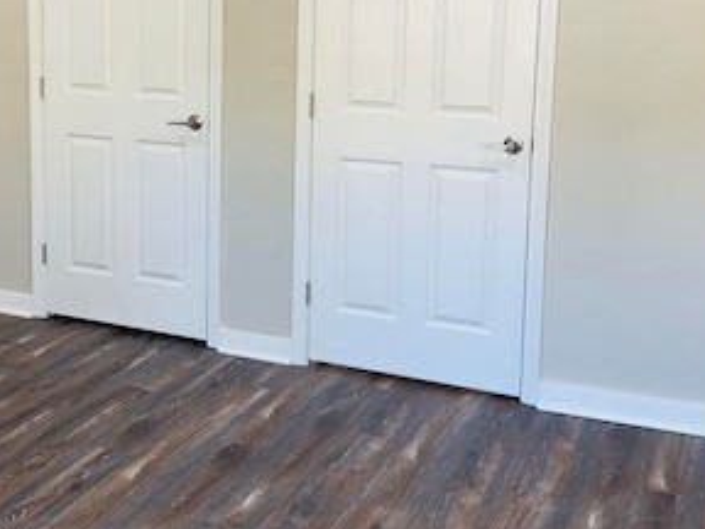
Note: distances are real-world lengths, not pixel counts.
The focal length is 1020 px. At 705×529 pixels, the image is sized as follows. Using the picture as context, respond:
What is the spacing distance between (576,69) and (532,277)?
2.46 ft

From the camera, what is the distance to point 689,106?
3.47 m

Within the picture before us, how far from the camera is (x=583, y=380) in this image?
381 cm

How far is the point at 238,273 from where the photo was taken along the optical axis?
4.20 metres

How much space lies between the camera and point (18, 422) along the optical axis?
11.4 ft

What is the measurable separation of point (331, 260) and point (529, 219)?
0.78m

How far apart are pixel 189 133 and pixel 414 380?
132 cm

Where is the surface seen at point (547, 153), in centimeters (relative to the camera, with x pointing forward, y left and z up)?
(366, -66, 39)

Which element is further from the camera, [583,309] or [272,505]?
[583,309]

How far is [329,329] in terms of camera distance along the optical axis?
4.13 metres

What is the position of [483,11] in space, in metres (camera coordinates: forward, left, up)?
(3.62, -0.46, 0.89)

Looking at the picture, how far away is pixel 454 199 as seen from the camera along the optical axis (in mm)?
3838

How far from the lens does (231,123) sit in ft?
13.3

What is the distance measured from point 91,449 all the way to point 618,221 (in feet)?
6.30

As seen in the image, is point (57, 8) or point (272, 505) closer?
point (272, 505)

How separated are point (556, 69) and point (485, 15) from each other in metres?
0.31

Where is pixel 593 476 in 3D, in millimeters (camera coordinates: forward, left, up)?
(3378, -719, -635)

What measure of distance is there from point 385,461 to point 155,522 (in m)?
0.82

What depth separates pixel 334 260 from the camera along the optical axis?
160 inches

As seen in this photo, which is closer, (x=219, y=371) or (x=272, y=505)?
(x=272, y=505)

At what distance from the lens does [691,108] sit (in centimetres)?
347
